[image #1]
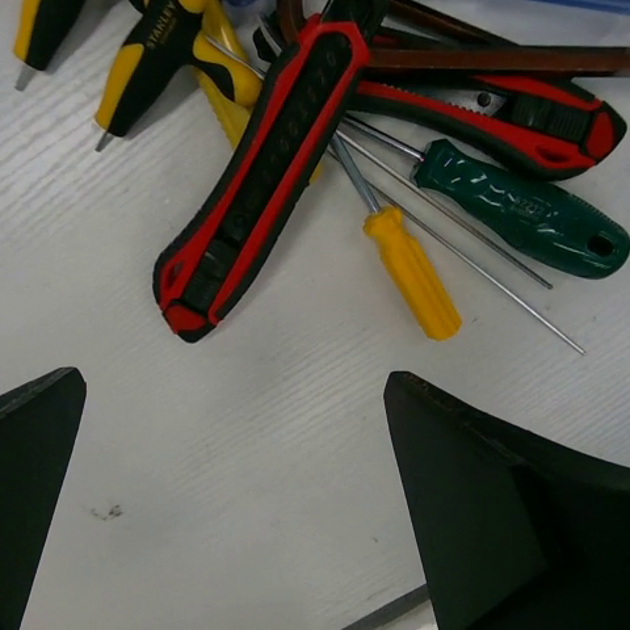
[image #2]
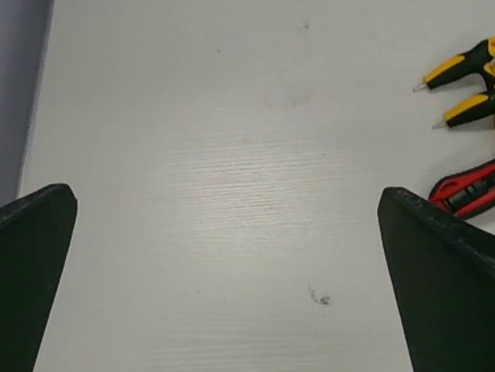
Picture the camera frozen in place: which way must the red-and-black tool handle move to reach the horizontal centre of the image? Left.
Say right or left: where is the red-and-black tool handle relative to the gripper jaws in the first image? Left.
